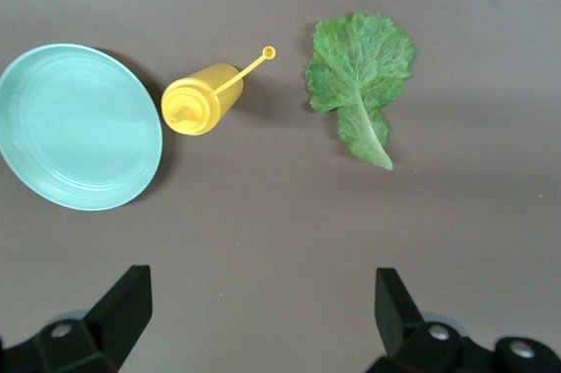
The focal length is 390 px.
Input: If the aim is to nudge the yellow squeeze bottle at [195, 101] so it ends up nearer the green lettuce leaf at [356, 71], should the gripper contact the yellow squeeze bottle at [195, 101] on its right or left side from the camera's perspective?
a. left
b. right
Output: a
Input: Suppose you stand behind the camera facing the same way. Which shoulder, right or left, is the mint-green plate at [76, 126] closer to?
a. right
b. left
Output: b
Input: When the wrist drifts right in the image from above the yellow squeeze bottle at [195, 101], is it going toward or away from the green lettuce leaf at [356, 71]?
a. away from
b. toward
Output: b
